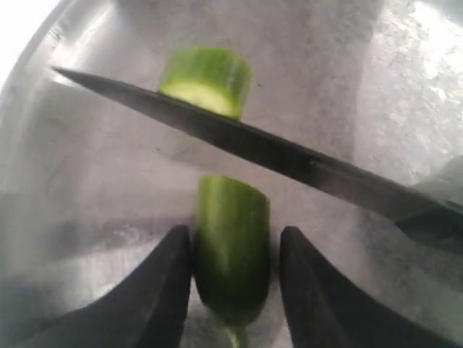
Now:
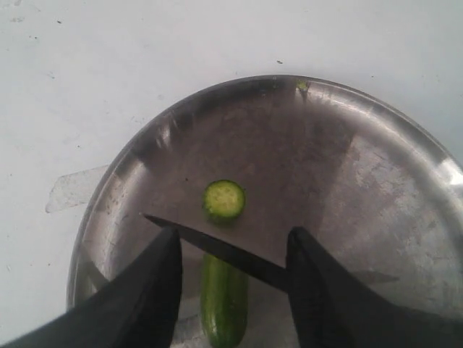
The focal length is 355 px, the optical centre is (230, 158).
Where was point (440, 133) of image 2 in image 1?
out of view
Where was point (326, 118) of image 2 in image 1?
out of view
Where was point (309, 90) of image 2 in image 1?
out of view
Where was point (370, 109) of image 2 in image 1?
out of view
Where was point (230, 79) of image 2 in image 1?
out of view
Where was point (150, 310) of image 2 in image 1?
on the gripper
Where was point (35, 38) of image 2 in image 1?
out of view
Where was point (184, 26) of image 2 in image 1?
out of view
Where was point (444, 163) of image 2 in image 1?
out of view
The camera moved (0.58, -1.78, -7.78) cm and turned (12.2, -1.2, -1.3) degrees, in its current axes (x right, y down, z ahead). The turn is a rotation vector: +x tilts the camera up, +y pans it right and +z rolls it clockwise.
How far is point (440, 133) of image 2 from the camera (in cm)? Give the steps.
In image 1: out of view, so can't triangulate
Estimated depth ≈ 26.9 cm
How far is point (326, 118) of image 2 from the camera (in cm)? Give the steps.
In image 1: out of view, so can't triangulate
Estimated depth ≈ 25.3 cm
